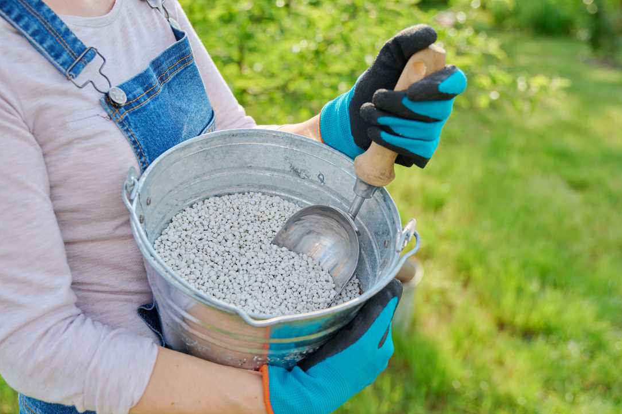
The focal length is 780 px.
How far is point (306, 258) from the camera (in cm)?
86.8
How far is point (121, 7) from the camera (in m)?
0.779
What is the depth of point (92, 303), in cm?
76.7
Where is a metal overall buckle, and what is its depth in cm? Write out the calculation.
Location: (111, 90)
Opposite edges: (76, 59), (125, 103)
Size in the image = sqrt((125 - 76)^2 + (103 - 59)^2) = 66 px
Real size: about 6.2 cm
Distance from the camera = focal length * real size / size in the image = 780 * 6.2 / 66 = 73.3 cm
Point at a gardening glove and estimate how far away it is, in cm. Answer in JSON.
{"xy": [334, 365], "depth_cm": 76.1}
